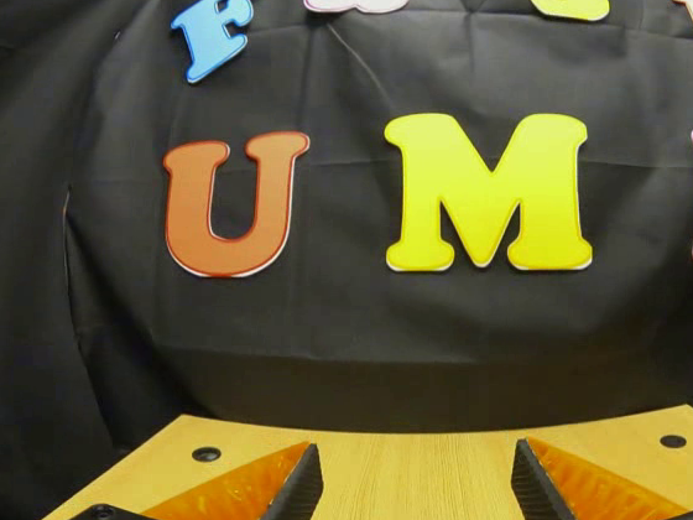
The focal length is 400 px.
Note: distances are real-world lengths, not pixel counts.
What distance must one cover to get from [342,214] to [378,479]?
45.8 cm

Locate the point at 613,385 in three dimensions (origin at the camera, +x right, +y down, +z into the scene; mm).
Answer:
(461, 250, 546)

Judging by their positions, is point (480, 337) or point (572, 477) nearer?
point (572, 477)

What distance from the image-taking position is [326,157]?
0.64 m

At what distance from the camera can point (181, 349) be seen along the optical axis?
0.67 m

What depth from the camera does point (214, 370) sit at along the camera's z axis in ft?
2.18

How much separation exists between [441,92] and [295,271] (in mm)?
414

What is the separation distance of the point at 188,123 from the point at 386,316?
0.56 meters

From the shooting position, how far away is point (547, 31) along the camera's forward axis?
56.6 cm

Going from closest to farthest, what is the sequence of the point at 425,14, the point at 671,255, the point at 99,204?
the point at 671,255
the point at 425,14
the point at 99,204

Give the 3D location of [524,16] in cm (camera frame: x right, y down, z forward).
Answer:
(30.5, -55.0, 57.6)

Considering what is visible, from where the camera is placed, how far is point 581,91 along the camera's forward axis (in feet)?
1.81

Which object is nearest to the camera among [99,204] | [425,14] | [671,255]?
[671,255]

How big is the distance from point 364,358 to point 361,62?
577 mm

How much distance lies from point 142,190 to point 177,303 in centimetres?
25.8

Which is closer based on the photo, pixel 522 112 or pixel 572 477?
pixel 572 477

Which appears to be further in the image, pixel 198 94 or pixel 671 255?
pixel 198 94

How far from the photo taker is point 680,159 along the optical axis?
0.50 m

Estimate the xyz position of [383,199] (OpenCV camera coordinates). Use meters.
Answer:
(0.056, -0.108, 0.619)

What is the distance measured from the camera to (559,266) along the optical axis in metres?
0.56

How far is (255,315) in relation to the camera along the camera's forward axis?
0.65m

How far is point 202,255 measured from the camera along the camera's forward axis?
2.198 ft

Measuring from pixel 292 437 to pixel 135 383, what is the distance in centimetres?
37.3
